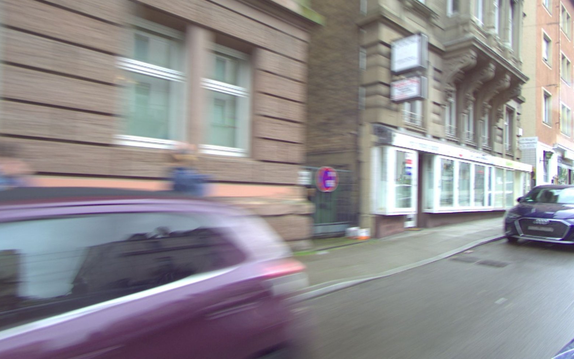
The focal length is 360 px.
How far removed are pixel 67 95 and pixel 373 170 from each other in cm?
699

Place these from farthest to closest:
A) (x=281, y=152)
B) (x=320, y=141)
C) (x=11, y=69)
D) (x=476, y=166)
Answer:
(x=476, y=166)
(x=320, y=141)
(x=281, y=152)
(x=11, y=69)

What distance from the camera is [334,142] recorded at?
411 inches

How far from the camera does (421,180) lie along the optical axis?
1096cm

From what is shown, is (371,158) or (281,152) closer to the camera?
(281,152)

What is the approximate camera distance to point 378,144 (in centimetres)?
926

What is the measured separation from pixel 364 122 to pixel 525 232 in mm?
4437

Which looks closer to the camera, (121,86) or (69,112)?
(69,112)

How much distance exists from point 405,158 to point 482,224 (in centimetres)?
391

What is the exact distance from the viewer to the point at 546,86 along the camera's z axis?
20.5 metres

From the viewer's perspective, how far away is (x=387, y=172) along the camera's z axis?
906 cm

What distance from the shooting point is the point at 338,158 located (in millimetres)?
10213

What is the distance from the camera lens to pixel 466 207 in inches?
472

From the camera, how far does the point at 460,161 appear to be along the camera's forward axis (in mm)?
12620

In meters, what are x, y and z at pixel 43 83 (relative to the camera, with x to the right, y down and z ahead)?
(-2.92, -1.10, 4.23)

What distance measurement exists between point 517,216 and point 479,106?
6.31 m

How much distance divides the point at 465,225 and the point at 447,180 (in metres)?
1.91

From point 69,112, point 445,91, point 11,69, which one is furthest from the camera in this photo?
point 445,91

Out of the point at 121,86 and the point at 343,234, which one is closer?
the point at 121,86

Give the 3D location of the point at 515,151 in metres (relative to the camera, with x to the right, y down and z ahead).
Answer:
(10.18, -1.20, 16.62)

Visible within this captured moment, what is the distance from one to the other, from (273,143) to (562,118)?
23.5 m

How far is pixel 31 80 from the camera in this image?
13.6 feet

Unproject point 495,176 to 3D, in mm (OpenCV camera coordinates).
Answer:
(7781, -112, 13888)
